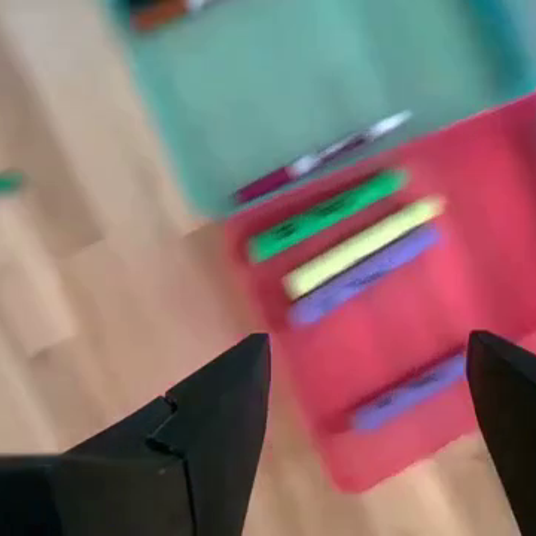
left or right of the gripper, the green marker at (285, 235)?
Left
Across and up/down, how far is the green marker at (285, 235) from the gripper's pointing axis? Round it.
Left by 4 cm; down by 4 cm
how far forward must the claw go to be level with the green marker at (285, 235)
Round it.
Roughly 22 cm
